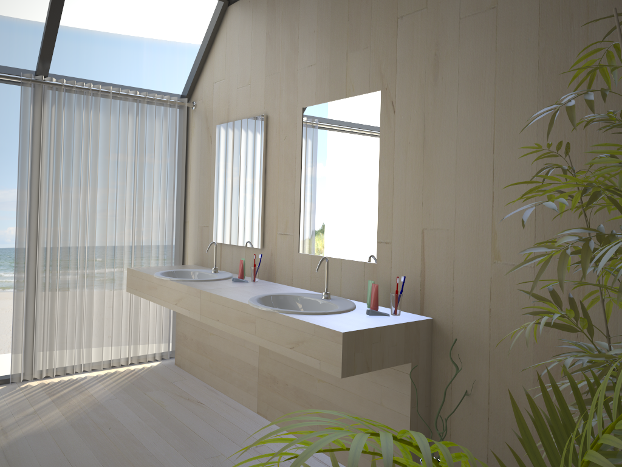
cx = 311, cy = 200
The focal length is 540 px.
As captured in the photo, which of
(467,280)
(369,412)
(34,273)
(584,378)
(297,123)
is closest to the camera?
(584,378)

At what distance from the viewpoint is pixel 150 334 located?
418 centimetres

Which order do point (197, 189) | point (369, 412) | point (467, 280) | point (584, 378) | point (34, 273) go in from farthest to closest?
point (197, 189), point (34, 273), point (369, 412), point (467, 280), point (584, 378)

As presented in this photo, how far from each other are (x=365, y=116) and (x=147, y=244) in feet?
7.20

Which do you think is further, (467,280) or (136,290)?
(136,290)

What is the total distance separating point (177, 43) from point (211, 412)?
12480 mm

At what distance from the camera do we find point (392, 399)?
2380 millimetres

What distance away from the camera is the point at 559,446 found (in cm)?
99

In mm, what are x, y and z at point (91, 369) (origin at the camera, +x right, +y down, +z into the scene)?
(-1627, 1245, 3984)

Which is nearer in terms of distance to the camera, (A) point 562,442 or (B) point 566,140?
(A) point 562,442

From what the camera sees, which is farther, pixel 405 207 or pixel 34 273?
pixel 34 273

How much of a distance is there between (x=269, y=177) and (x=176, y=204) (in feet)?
3.91

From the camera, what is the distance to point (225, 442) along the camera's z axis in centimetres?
283

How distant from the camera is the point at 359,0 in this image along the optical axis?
2.83 metres

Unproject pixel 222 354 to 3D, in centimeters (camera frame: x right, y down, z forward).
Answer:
(-59, 102, 360)

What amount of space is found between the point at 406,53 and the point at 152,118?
2314mm

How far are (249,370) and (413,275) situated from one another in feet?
4.57

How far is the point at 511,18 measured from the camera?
2.13m

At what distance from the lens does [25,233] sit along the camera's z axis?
3.61m

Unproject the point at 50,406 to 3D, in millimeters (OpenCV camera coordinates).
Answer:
(-1584, 1248, 3272)

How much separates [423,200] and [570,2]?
38.3 inches

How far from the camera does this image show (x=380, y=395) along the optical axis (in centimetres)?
244

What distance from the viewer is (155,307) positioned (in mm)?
4169
